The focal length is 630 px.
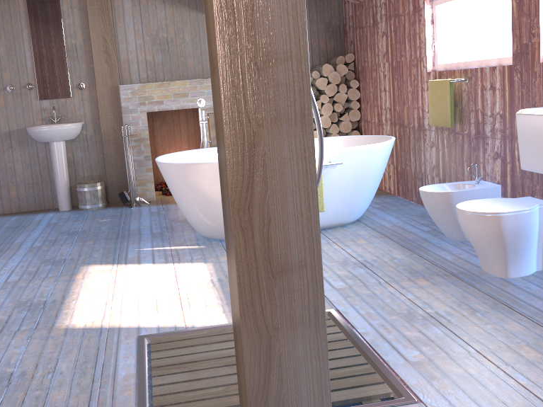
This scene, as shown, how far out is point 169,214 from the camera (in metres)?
6.09

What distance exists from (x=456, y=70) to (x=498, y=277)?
1.84 m

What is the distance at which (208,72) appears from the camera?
705 cm

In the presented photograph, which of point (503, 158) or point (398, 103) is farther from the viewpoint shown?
point (398, 103)

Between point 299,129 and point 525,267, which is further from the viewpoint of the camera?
point 525,267

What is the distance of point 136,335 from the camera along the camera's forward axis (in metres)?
3.10

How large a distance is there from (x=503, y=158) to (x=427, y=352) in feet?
6.65

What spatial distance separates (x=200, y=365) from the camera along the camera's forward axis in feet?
8.84

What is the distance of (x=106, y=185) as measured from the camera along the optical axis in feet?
23.1

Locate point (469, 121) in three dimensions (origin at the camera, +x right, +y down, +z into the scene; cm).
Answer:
(145, -60, 466)

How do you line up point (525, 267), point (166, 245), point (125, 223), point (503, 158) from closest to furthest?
point (525, 267) → point (503, 158) → point (166, 245) → point (125, 223)

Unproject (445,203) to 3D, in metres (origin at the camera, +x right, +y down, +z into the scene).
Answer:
(1.16, 0.00, 4.26)

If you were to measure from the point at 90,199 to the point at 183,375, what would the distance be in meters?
4.37

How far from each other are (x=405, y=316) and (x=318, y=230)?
1456mm

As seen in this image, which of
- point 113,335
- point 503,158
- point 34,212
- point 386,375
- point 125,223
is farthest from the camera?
point 34,212

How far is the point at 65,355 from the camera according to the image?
2.91m

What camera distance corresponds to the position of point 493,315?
3.05m

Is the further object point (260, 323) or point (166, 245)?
point (166, 245)

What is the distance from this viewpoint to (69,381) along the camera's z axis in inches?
104

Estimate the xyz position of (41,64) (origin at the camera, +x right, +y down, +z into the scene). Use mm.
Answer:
(-2492, -1502, 6645)

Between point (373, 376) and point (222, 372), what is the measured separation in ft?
2.00

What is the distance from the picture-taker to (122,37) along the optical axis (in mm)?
6797

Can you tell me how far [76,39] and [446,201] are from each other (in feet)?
14.7
